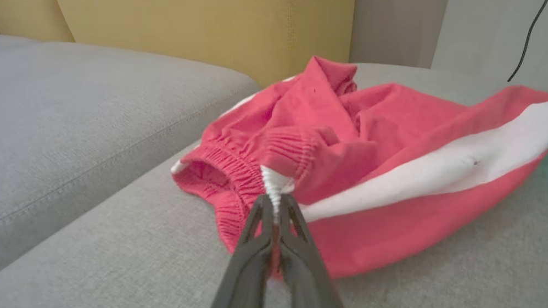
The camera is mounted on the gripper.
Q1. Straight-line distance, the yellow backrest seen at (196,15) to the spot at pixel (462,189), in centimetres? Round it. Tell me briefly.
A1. approx 68 cm

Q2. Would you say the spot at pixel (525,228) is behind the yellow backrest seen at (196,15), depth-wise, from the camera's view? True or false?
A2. False.

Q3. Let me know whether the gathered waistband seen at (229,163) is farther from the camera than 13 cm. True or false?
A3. True.

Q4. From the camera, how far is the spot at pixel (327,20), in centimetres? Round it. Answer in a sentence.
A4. I'd say 62 cm.

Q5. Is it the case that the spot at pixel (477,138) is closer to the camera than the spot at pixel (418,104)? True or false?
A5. True.

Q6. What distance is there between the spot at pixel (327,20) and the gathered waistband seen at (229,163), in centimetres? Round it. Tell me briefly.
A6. Roughly 56 cm.

